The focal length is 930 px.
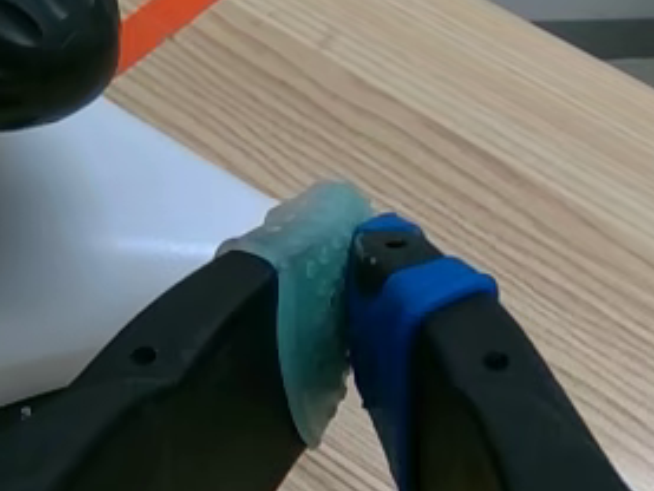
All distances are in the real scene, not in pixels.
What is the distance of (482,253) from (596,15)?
1.087 metres

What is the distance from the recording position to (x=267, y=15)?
0.391 metres

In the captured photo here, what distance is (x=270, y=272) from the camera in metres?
0.108

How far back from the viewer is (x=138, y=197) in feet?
0.870

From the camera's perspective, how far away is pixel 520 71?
379mm

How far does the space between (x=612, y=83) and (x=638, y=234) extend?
0.079 m

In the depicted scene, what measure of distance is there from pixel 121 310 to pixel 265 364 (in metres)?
0.154

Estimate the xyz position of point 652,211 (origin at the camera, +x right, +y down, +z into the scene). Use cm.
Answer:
(12.3, -1.3, 33.7)

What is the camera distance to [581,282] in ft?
1.041

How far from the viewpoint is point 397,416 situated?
0.107m

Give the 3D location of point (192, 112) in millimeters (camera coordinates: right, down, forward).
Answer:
(-50, -51, 357)

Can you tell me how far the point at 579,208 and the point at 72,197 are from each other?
0.180 metres

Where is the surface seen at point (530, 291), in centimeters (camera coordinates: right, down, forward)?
(7.0, 1.6, 31.4)

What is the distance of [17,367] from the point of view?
0.249 metres

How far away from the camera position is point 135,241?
0.850ft

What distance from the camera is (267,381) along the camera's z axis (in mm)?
110

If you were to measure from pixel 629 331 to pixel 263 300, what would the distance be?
0.229m

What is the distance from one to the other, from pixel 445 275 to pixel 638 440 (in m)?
0.205

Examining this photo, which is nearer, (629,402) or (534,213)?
(629,402)
